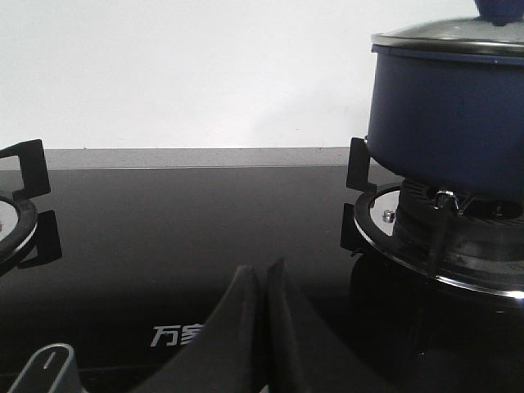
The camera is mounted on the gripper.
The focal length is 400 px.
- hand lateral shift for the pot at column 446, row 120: right 11.4 cm
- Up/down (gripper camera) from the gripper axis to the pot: up
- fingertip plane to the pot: 14.4 cm
